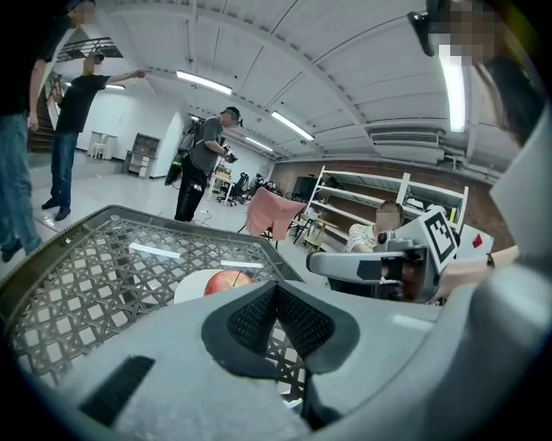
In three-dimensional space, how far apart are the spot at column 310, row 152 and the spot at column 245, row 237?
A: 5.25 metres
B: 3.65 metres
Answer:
A
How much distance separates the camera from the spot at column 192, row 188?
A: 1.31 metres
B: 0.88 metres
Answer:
A
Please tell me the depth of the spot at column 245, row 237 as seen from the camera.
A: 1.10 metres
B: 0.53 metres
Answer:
B
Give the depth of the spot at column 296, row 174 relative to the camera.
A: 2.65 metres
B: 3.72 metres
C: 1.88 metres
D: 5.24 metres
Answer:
D
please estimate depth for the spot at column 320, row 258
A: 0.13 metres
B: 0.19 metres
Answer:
A
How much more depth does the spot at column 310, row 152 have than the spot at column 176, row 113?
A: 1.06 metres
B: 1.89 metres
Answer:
B
